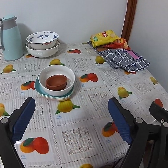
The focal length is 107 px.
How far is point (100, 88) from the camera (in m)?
0.422
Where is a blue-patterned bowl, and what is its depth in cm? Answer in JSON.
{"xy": [42, 37], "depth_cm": 62.2}
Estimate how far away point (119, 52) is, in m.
0.585
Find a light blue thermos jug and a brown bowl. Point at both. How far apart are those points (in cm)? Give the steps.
Light blue thermos jug: at (11, 39), depth ~ 46.5 cm
Brown bowl: at (56, 82), depth ~ 35.0 cm
Offset across the image ~ 32.4 cm
Depth offset = 46.5 - 35.0 = 11.5 cm
Total distance = sqrt(offset across the image**2 + depth offset**2) = sqrt(32.4**2 + 11.5**2) = 34.4 cm
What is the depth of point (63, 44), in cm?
71.1
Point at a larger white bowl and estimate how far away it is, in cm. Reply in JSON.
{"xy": [43, 52], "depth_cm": 50.3}
